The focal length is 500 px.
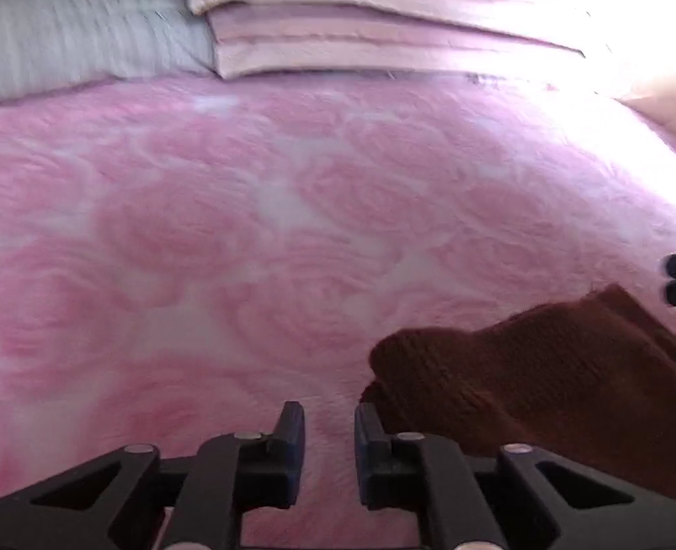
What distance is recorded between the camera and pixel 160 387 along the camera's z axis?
0.225m

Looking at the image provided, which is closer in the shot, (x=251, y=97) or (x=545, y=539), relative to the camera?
(x=545, y=539)

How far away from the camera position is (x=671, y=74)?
99.5 cm

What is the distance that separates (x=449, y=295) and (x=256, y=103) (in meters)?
0.352

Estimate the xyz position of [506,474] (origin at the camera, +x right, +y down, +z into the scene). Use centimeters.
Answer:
(3.2, 3.7, 8.5)

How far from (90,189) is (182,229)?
0.093 m

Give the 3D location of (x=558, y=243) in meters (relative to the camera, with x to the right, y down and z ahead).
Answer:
(0.205, -0.031, 0.429)

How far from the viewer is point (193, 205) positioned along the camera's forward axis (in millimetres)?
361

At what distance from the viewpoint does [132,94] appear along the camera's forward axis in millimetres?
521

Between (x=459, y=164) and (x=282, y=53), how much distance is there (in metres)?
0.290

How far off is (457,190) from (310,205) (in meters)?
0.161

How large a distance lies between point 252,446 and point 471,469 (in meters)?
0.046

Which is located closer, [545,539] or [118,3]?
[545,539]

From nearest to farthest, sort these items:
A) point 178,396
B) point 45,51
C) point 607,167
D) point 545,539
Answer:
point 545,539 < point 178,396 < point 45,51 < point 607,167

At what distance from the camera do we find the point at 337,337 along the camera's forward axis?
0.280m

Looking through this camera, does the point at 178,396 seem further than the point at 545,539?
Yes

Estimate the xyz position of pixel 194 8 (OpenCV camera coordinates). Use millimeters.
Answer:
(-179, -337, 542)

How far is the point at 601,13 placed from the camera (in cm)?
113.1

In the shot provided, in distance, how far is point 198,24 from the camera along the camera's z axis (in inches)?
22.39

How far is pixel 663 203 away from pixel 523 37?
1.301 feet

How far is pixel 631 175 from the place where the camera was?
654 mm

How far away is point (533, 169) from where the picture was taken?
56.7 centimetres

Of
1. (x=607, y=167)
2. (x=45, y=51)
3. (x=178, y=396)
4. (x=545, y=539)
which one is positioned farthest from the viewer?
(x=607, y=167)
